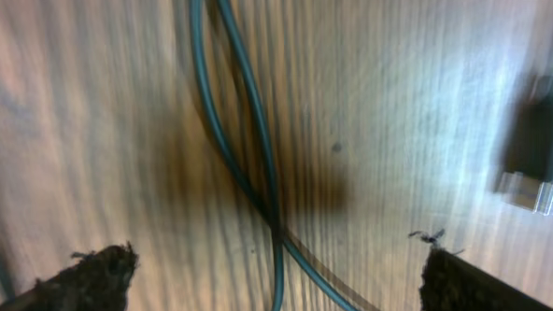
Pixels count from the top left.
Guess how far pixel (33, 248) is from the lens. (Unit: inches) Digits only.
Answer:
5.3
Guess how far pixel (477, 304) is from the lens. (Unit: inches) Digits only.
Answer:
2.8
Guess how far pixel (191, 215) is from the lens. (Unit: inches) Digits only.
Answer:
5.1
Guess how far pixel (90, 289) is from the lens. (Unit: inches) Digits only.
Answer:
2.9
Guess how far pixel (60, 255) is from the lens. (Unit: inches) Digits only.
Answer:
5.3
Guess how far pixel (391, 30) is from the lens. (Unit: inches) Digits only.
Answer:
4.1
